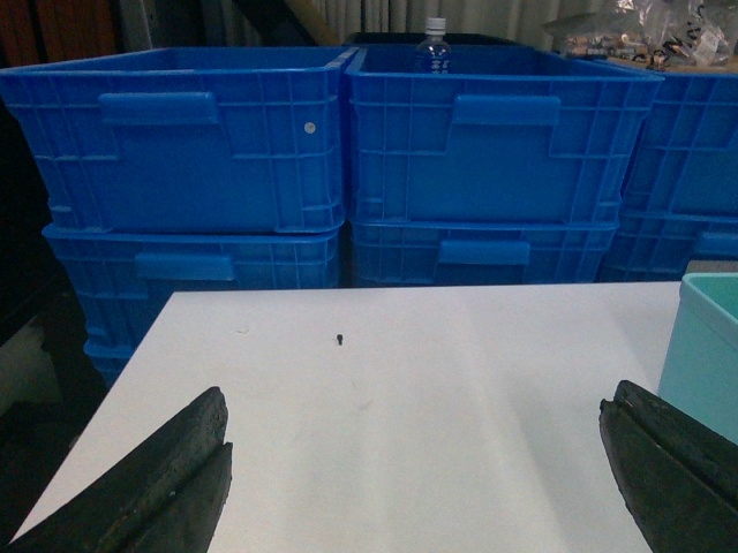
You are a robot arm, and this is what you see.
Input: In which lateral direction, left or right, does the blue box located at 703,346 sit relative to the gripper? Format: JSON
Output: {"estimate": "right"}
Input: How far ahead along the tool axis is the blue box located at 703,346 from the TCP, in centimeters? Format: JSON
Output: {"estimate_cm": 15.8}
